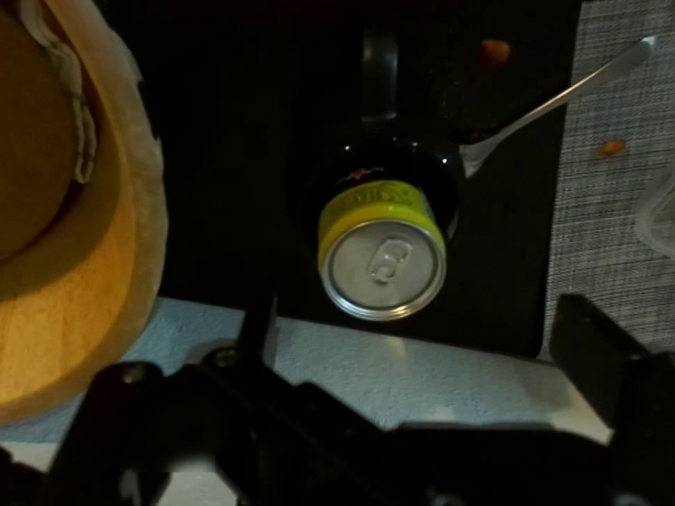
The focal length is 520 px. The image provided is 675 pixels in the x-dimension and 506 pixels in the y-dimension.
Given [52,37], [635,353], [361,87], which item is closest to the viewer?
[635,353]

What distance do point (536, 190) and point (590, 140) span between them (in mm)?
47

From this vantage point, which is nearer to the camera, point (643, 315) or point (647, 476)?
point (647, 476)

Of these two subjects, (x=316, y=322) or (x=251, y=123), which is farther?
(x=316, y=322)

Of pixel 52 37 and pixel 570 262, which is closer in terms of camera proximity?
pixel 52 37

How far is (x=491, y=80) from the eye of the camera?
1.102ft

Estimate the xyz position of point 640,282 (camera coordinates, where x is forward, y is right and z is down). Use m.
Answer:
(0.432, 0.246, 0.024)

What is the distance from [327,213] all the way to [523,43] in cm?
18.4

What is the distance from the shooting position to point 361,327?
0.446m

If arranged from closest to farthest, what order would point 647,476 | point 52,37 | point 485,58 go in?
point 647,476
point 52,37
point 485,58

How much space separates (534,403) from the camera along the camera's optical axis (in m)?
0.465

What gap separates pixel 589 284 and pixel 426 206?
260 mm

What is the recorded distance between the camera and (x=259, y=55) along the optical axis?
0.321 metres

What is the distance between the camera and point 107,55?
0.573ft

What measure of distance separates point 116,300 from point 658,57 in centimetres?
35.1

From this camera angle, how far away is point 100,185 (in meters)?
0.306

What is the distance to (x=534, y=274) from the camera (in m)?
0.422

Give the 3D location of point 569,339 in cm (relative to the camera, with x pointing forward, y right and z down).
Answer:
(15.2, 6.7, 2.5)

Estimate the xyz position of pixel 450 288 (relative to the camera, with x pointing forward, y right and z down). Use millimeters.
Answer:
(427, 92, 29)

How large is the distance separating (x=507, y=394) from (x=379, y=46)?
34.3 centimetres

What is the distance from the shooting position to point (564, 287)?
427mm

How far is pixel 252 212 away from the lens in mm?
381

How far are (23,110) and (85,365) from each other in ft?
0.505
